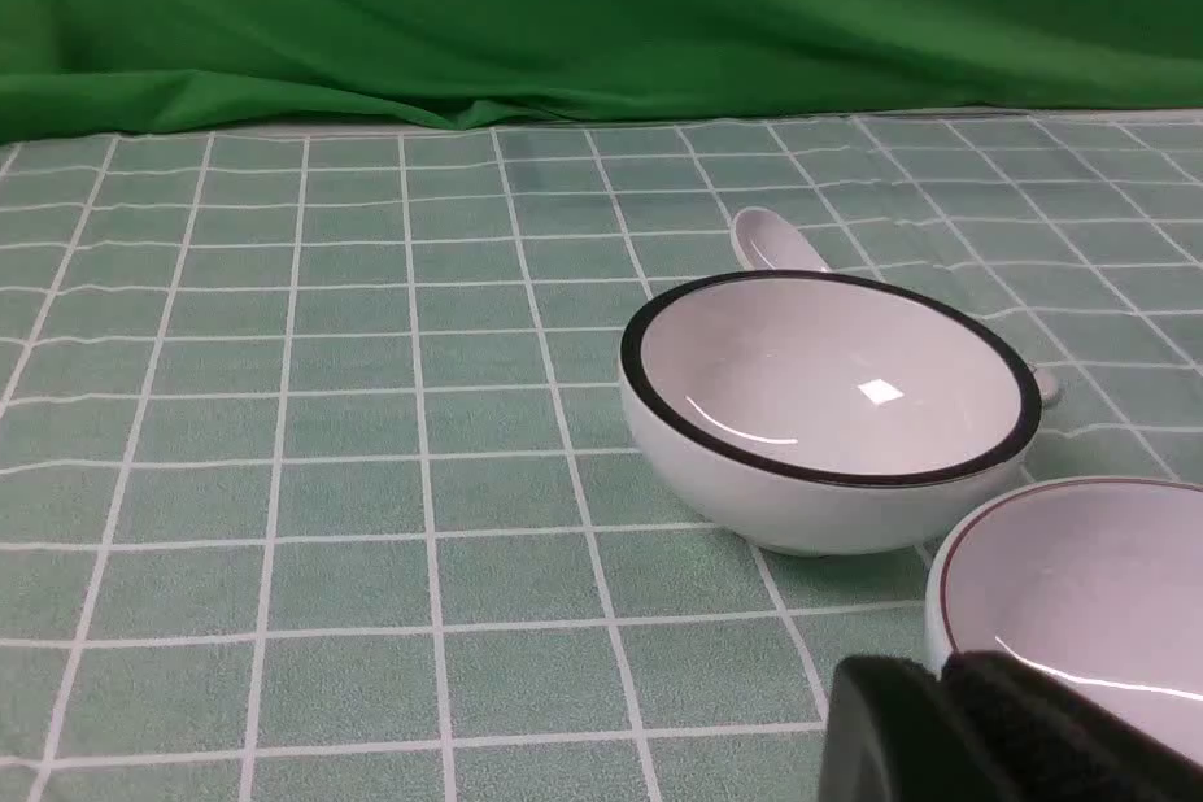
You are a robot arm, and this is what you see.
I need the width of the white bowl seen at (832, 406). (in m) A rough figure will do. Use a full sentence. The real width of the white bowl seen at (832, 406) is roughly 0.11 m.
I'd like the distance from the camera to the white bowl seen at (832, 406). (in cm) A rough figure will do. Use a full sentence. Measured from the camera, the white bowl seen at (832, 406) is 36 cm away.
